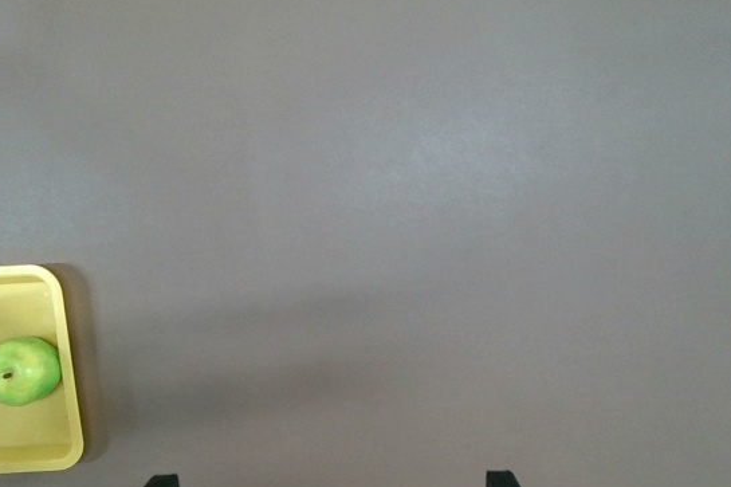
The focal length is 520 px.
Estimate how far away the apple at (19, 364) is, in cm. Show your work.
Physical size ~ 8.2 cm
Endpoints: (19, 337), (19, 405)
Apparent size = 405 - 337 = 68 px
Depth = focal length * physical size / apparent size = 520 * 8.2 / 68 = 62.7 cm
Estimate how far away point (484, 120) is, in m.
0.612
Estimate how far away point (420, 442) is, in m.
0.673
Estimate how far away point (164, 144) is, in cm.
62.3
